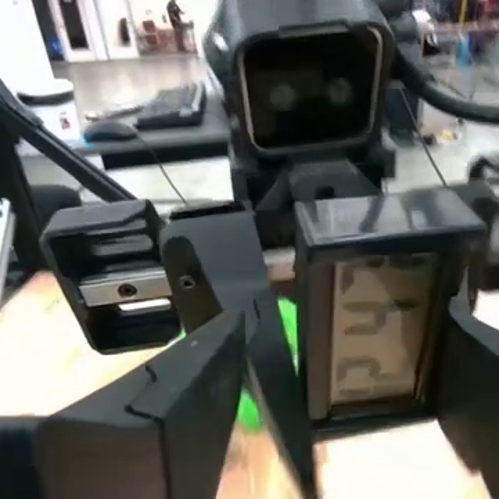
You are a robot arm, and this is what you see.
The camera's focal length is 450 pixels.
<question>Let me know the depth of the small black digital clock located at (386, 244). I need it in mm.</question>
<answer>around 81 mm</answer>
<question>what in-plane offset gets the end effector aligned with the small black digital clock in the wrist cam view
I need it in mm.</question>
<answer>5 mm to the right, 28 mm up</answer>
